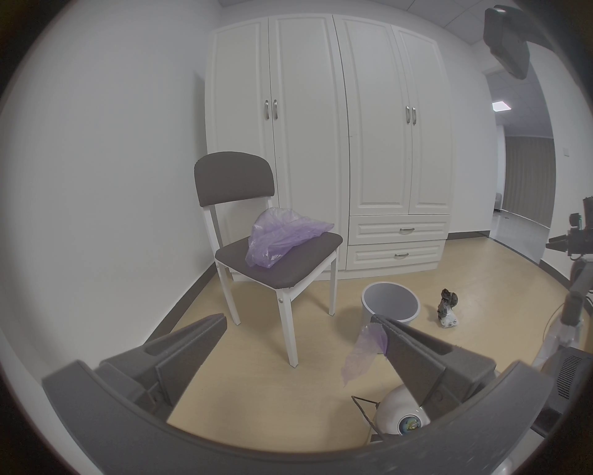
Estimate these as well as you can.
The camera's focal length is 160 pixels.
camera-to-point (302, 135) minus camera-to-point (382, 284) in cm? No need to be exact.
12 cm
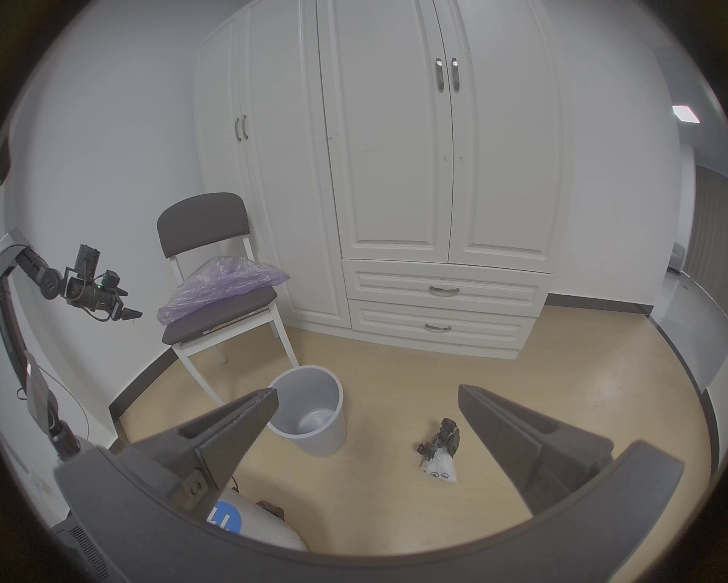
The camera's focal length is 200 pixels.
camera-to-point (260, 326) minus camera-to-point (318, 117) in cm? No need to be exact.
64 cm
